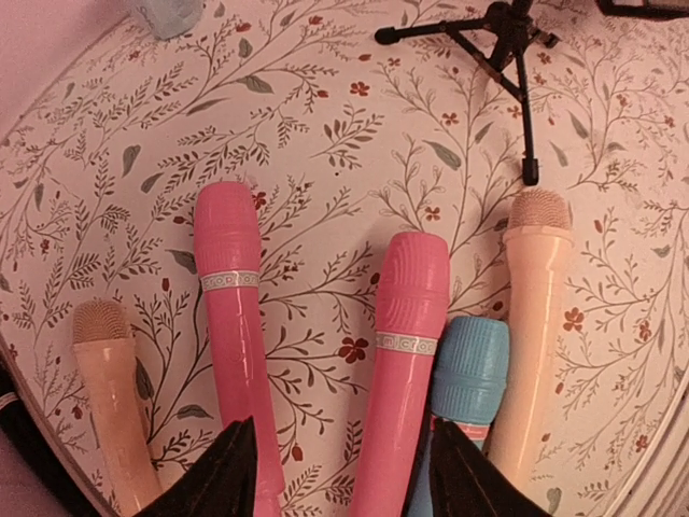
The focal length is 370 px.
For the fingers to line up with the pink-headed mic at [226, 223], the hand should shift 7.1 centimetres to the left.
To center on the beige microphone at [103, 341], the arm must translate left.
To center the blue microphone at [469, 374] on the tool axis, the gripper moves 7.2 centimetres to the right and 5.6 centimetres down.
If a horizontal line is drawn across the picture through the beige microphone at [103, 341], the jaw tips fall below it.
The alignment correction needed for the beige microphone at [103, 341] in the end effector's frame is 15.3 centimetres to the left and 4.9 centimetres down.
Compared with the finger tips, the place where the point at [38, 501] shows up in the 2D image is lower.
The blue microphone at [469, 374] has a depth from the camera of 19.1 centimetres.
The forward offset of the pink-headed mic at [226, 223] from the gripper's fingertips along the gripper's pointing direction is 14.1 centimetres.
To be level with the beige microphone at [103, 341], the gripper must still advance 9.1 centimetres.
